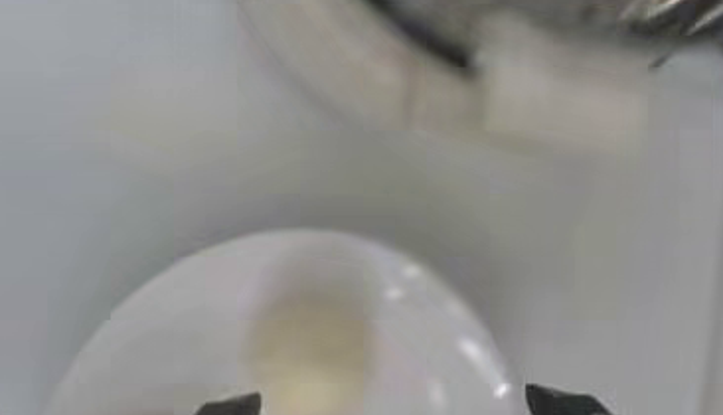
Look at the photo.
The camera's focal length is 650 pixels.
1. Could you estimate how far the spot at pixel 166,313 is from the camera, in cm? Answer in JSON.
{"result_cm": 37.9}
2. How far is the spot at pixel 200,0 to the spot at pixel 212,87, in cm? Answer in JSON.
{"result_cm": 5.6}
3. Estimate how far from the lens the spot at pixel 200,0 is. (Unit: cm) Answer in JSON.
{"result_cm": 42.5}
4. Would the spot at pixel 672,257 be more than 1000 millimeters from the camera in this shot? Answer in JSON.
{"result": false}
